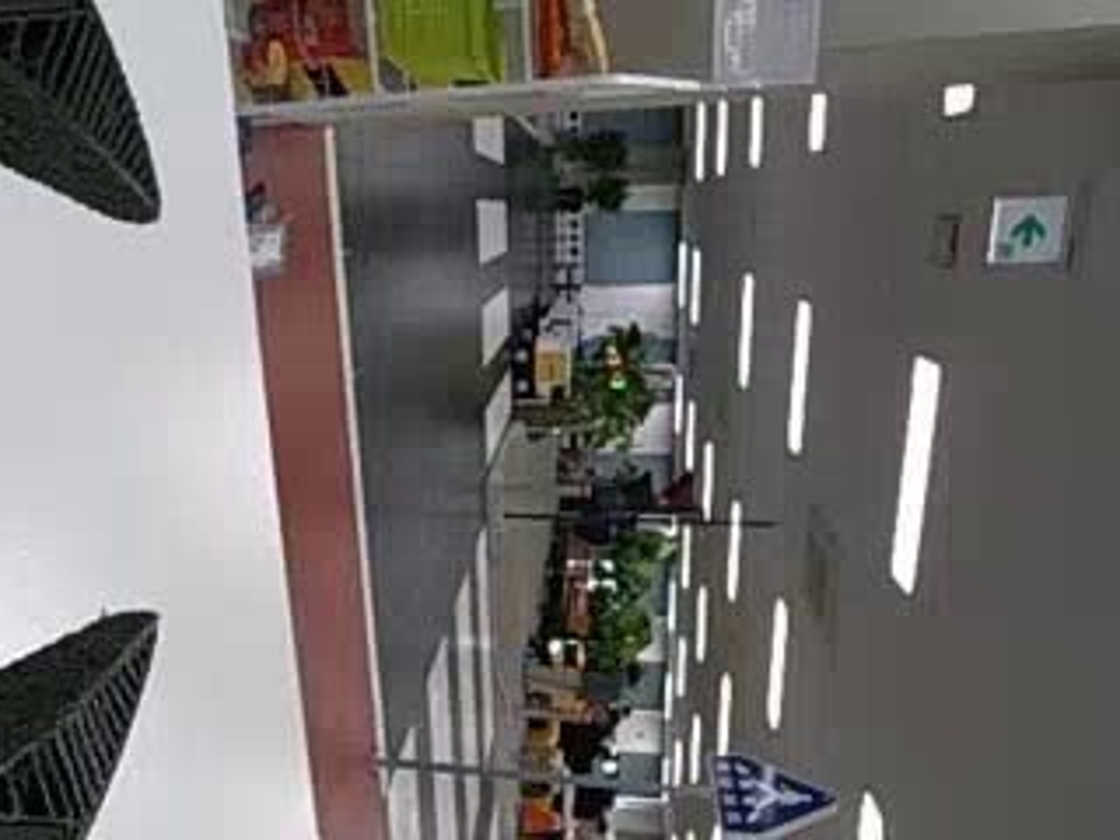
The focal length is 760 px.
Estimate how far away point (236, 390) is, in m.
0.500
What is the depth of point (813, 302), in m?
5.923
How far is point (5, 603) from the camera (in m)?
0.307
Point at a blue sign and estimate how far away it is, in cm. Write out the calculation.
Location: (775, 803)
Edges: (719, 798), (834, 798)
Span in the image = 834 - 719 = 115 px
True span ≈ 44.6 cm
Depth = focal length · true span / span in the image = 760 · 44.6 / 115 = 294.7 cm
